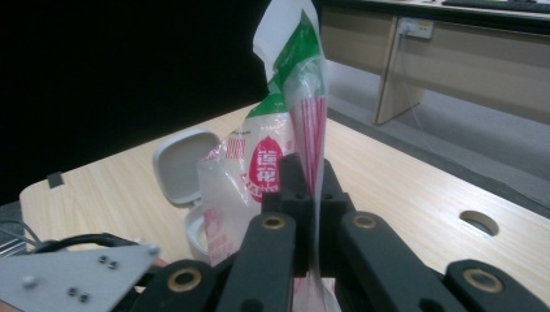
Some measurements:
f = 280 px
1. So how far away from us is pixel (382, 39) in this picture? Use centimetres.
Roughly 167.4 cm.
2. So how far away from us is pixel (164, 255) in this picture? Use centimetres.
Around 37.3 cm.
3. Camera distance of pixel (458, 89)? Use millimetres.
I'd say 1508 mm.
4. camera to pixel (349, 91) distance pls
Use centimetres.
242.0 cm.
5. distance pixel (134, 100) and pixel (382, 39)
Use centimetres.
The distance is about 142.1 cm.
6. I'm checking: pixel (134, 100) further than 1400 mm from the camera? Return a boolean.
False
